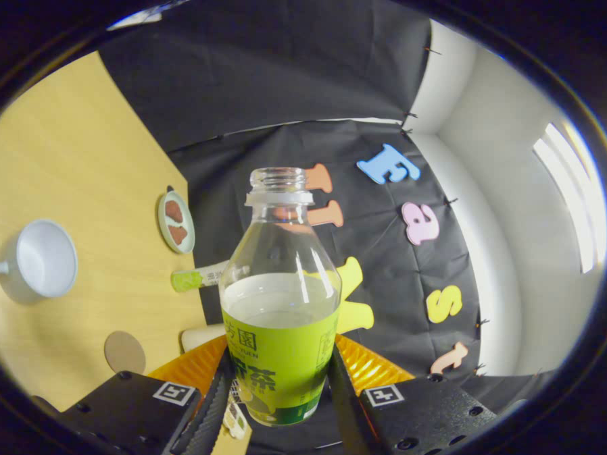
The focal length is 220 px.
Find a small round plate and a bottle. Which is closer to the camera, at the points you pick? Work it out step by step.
Small round plate: at (165, 221), depth ≈ 57.0 cm
Bottle: at (279, 285), depth ≈ 9.3 cm
Depths: 9.3 < 57.0
Closer: bottle
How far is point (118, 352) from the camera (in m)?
0.24
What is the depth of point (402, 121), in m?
0.96
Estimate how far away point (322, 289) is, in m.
0.10
